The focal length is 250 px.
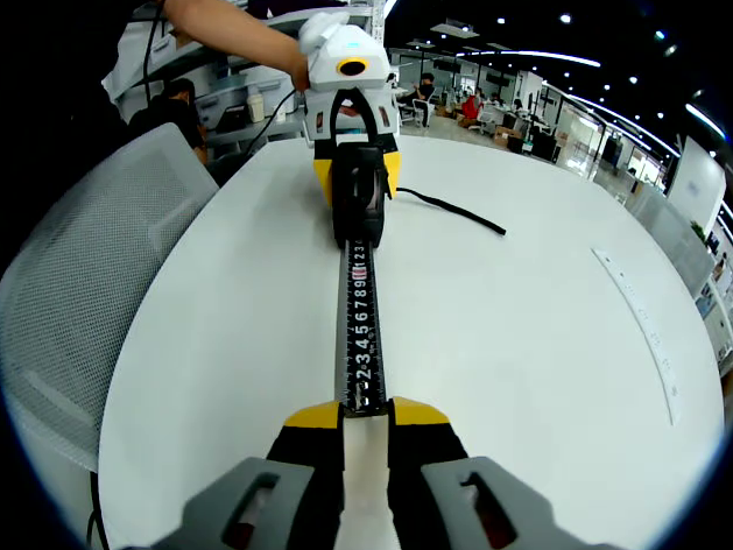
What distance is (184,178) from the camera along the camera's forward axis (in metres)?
0.282

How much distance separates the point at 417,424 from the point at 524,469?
0.105m

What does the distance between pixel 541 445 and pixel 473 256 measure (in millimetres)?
181

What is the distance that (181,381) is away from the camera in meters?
0.129

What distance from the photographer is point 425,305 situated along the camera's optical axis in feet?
0.606

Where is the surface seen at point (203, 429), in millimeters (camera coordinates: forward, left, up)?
(109, 106, -97)

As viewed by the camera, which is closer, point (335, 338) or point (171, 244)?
point (335, 338)

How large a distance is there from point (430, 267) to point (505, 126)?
5130mm

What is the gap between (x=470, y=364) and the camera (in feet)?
0.492

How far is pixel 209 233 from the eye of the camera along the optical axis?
25.1 centimetres

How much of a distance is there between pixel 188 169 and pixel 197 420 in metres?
0.358

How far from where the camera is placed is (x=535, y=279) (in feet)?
0.685

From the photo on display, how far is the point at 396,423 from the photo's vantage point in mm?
80

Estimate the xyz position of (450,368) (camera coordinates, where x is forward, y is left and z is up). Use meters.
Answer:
(0.148, -0.055, -0.062)

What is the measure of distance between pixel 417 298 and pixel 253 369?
0.433 ft

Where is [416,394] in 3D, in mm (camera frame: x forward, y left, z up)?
(137, -31, -73)

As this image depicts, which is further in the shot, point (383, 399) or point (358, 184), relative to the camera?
point (358, 184)

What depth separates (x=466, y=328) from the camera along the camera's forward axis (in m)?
0.171

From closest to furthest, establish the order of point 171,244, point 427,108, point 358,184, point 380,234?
point 358,184 → point 380,234 → point 171,244 → point 427,108

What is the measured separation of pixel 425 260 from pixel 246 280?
0.162 meters

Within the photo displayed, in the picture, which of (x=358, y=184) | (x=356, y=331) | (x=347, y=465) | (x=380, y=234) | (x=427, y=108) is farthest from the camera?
(x=427, y=108)

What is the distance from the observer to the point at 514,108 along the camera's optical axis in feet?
11.406

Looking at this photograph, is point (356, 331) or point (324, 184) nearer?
point (356, 331)
